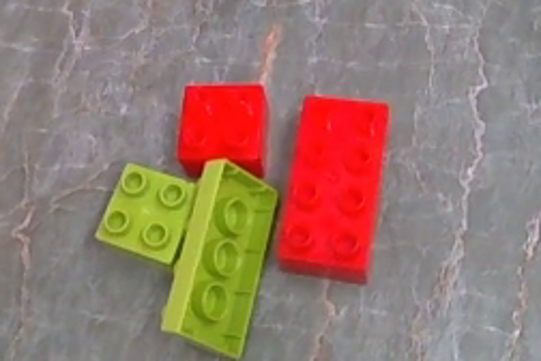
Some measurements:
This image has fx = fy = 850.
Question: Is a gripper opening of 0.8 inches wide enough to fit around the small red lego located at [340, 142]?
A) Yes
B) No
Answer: B

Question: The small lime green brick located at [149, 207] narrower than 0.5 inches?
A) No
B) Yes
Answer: A

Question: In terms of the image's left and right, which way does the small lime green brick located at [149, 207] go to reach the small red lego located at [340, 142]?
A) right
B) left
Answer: A

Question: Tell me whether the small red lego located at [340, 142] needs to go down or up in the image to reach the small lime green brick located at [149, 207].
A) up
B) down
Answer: B

